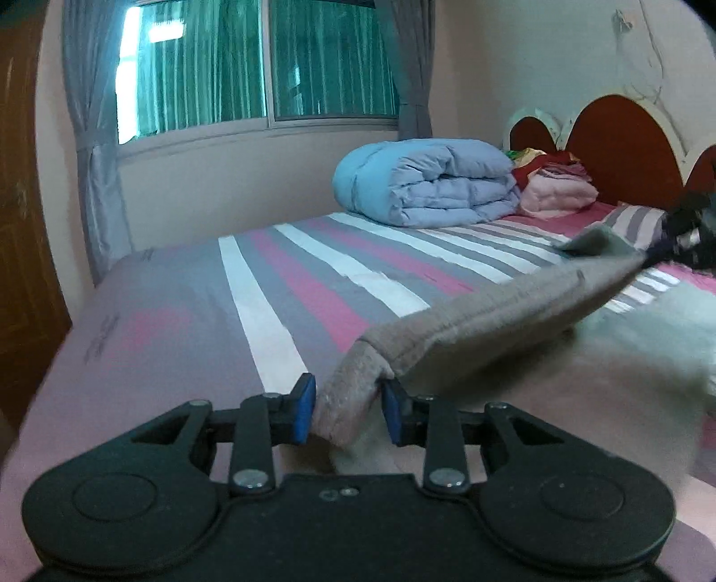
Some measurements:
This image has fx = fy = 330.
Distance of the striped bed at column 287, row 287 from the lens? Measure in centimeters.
59.6 cm
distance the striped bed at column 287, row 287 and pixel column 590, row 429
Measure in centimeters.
51.4 cm
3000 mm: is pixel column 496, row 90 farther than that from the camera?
no
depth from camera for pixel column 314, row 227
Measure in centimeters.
107.0 cm
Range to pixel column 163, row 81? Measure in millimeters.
1211 mm
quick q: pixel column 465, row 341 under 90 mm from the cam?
no
